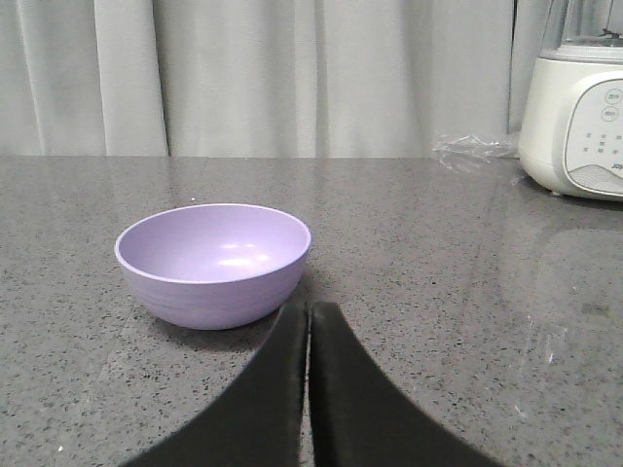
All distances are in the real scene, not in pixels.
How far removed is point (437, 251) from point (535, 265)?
0.284 ft

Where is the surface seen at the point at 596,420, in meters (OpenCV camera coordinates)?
(0.157, 0.111, 0.268)

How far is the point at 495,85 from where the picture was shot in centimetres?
78.8

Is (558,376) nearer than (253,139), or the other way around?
(558,376)

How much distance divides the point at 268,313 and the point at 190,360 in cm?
5.7

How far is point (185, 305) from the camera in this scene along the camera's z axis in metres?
0.292

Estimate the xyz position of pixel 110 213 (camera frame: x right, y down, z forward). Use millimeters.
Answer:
(-222, -6, 542)

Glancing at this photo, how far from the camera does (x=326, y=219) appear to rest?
0.540 m

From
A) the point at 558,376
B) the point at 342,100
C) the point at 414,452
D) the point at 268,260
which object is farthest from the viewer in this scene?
the point at 342,100

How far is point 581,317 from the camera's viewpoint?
36.5 centimetres

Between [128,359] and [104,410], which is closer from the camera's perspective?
[104,410]

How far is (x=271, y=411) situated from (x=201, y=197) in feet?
1.779

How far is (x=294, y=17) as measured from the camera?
2.424ft

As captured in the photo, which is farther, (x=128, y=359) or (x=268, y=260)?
(x=268, y=260)

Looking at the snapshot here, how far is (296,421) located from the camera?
7.0cm

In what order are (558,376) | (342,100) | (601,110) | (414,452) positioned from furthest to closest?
(342,100) → (601,110) → (558,376) → (414,452)

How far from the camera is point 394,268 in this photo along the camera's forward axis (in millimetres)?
433

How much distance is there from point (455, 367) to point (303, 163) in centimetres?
49.7

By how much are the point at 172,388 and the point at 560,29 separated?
677 mm

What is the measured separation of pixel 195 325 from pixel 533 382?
0.212 metres

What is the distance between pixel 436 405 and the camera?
0.908ft

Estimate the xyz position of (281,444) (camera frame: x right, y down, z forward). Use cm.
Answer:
(-0.4, 2.9, 6.3)

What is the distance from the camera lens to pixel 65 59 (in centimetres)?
72.3
